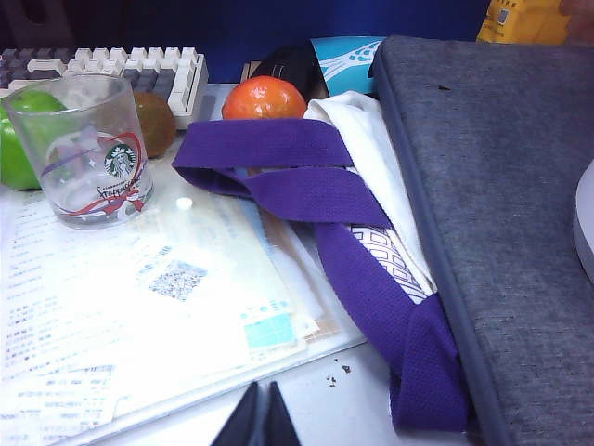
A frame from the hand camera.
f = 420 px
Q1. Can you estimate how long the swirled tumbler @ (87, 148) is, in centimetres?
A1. about 10.9 cm

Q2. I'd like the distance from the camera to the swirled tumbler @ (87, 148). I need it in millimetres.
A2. about 273 mm

